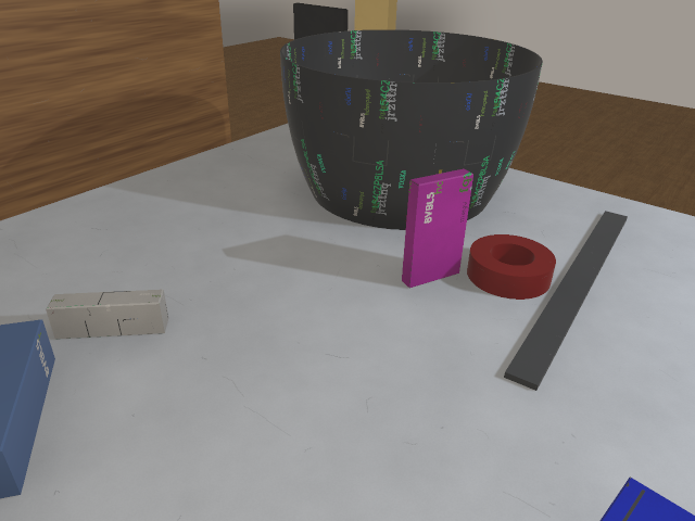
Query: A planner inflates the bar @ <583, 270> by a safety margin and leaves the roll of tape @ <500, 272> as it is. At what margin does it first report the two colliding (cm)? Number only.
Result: 0.6
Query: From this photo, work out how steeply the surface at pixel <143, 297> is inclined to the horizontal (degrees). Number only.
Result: 1
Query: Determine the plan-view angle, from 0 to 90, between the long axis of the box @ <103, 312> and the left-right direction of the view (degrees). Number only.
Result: 6
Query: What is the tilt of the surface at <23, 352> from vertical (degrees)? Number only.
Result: 90
